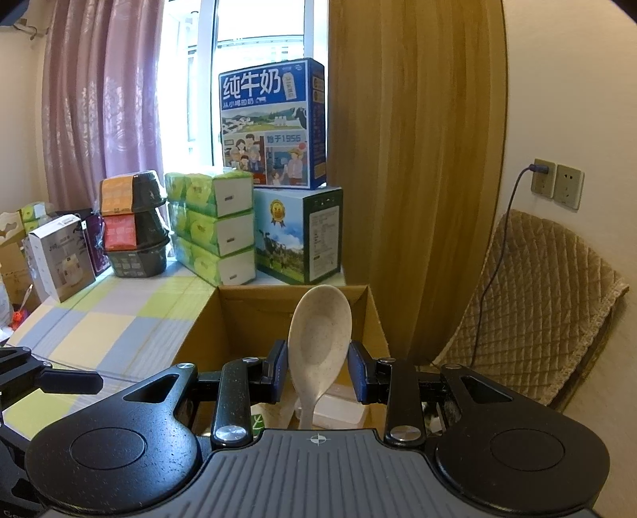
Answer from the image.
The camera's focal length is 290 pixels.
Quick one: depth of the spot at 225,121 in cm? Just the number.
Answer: 58.4
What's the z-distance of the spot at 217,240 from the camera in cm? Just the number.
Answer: 56.8
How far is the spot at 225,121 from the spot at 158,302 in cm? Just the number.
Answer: 43.0
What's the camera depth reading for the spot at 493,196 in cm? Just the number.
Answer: 73.3
